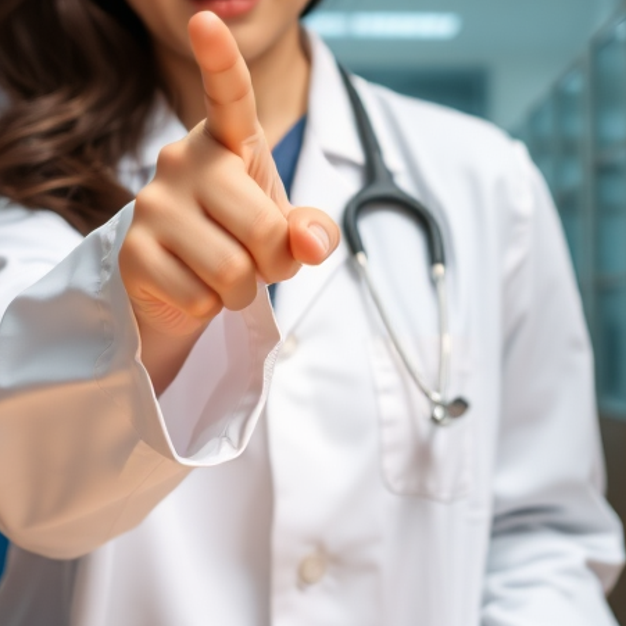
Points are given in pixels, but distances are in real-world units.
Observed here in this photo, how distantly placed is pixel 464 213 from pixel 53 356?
1.96 ft

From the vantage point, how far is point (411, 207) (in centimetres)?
122

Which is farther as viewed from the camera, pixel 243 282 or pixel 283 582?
pixel 283 582

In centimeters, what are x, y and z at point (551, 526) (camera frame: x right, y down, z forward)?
(21, 19, 127)

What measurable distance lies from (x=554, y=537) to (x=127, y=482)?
1.95 feet

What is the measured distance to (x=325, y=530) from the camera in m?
1.11

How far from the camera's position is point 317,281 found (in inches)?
45.5

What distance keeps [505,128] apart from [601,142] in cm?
505

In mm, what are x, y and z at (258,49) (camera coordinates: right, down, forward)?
(-44, -217, 1167)

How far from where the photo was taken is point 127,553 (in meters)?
1.10

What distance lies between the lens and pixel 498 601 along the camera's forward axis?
1232mm

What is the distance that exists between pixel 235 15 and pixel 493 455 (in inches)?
17.3

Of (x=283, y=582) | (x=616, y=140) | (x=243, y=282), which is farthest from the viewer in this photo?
(x=616, y=140)

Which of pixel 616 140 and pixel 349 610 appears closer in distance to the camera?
pixel 349 610

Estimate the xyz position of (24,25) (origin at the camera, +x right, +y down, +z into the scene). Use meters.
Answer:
(-0.26, -0.25, 1.26)

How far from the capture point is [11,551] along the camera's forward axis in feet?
3.87

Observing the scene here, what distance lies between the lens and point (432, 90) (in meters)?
11.3

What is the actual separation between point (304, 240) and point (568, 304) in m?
0.69

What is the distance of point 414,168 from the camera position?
1.30 metres

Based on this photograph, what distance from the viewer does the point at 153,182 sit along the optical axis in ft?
2.25

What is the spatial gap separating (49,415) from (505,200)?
0.64m

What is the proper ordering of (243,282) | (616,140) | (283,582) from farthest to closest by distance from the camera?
(616,140) → (283,582) → (243,282)

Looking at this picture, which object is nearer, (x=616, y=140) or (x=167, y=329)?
(x=167, y=329)
